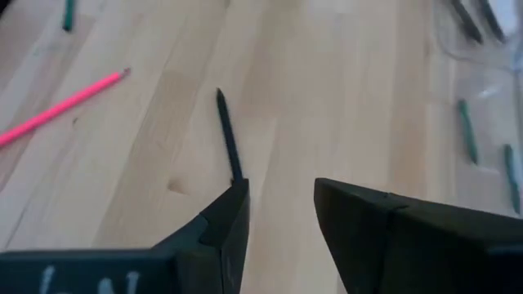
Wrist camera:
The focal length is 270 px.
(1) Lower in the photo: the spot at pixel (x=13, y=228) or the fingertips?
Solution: The spot at pixel (x=13, y=228)
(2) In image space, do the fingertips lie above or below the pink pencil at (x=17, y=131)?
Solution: Below
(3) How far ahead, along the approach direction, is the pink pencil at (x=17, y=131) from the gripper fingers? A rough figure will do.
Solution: Approximately 15 centimeters
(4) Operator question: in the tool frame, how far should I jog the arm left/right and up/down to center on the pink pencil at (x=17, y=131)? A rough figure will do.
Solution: Left: 25 centimeters, down: 2 centimeters
